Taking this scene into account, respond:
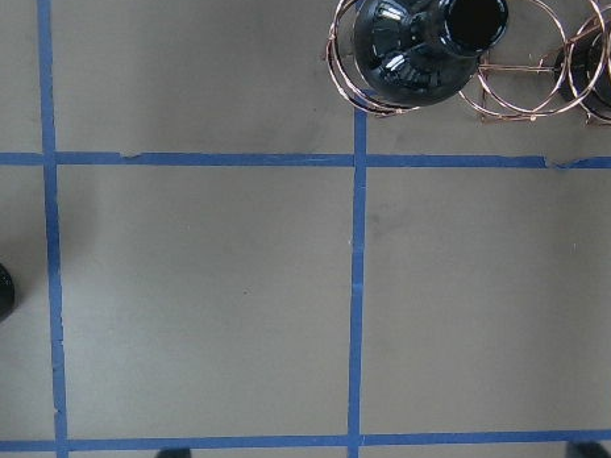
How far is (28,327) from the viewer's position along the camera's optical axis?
505 millimetres

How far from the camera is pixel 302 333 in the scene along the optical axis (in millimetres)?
511

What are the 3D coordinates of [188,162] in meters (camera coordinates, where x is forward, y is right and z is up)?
(0.490, -0.092, 0.053)

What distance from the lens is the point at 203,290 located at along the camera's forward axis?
504mm

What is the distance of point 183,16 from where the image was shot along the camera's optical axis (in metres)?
0.476

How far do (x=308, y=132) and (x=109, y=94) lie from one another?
15.7 centimetres

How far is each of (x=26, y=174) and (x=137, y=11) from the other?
0.154m

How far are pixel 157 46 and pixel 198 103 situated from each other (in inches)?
2.05

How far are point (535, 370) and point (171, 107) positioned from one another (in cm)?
37.4

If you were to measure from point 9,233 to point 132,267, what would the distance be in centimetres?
9.9

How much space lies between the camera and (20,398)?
1.683 ft

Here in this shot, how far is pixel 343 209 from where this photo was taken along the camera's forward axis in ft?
1.634

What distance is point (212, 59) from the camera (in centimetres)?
48.0

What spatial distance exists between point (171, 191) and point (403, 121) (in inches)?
7.62

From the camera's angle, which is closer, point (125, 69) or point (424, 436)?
point (125, 69)

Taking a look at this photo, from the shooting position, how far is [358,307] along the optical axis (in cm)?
50.9

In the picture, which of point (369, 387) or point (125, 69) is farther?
point (369, 387)

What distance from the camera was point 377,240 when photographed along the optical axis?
50.2 cm

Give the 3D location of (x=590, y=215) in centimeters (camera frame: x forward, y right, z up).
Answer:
(50.3, 23.8, 1.2)

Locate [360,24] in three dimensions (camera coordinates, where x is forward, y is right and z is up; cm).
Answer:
(32.9, 2.9, 11.0)
